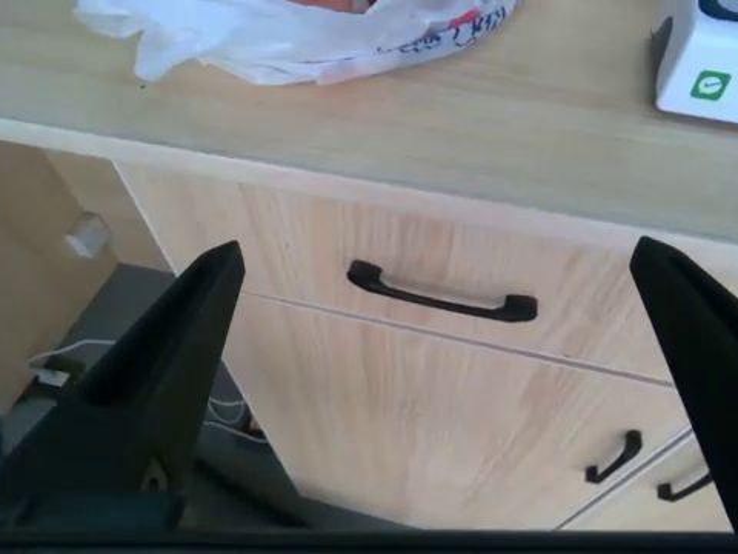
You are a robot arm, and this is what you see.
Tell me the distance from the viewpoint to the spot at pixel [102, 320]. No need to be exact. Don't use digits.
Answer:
one thousand three hundred thirty-three millimetres
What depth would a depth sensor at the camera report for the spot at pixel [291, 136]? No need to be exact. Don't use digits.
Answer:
three hundred five millimetres
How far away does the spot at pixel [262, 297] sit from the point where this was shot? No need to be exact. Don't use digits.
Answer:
three hundred ninety-four millimetres
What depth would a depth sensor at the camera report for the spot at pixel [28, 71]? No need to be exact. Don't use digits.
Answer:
three hundred fifty-five millimetres
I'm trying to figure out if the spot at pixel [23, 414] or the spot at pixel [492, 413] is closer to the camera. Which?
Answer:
the spot at pixel [492, 413]
